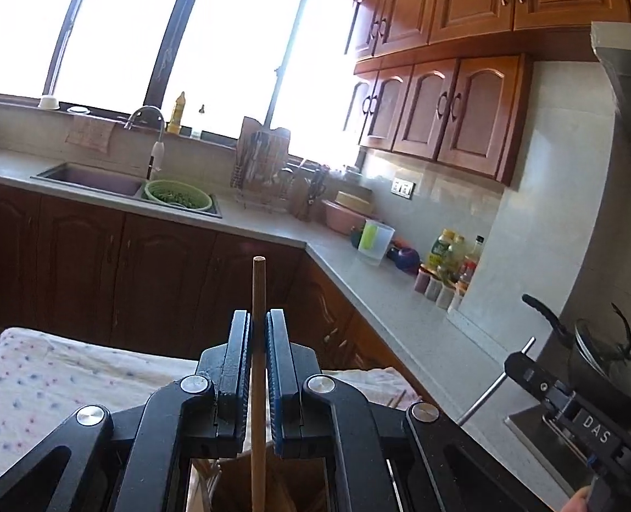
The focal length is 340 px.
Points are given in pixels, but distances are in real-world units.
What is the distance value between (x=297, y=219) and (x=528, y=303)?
47.77 inches

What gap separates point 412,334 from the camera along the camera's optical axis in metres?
0.847

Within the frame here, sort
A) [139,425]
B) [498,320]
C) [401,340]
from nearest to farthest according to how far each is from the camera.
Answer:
[139,425] → [401,340] → [498,320]

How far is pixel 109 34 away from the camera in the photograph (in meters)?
1.334

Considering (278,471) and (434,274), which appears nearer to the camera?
(278,471)

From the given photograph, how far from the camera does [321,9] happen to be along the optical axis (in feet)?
5.607

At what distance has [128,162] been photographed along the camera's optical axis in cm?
146.1

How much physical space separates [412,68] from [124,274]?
1.494m

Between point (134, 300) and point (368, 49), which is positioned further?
point (368, 49)

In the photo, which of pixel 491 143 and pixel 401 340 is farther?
pixel 491 143

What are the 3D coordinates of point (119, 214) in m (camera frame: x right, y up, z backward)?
(-0.703, 0.145, -1.077)

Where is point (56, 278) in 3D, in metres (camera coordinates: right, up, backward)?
(-1.011, -0.109, -1.059)

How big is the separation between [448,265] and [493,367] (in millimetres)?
543

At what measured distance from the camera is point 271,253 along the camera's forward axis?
53.00 inches

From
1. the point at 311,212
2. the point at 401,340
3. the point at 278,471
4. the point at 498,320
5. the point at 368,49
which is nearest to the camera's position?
the point at 278,471

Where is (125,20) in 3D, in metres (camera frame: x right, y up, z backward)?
(-1.006, 1.326, -1.335)

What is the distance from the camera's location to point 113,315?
3.959ft

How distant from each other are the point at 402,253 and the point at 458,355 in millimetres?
700

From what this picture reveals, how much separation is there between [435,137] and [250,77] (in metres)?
1.155

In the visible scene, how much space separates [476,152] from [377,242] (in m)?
0.536

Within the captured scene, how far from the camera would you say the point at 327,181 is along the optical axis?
1885mm

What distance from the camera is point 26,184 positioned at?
34.94 inches

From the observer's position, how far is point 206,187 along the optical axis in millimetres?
1647
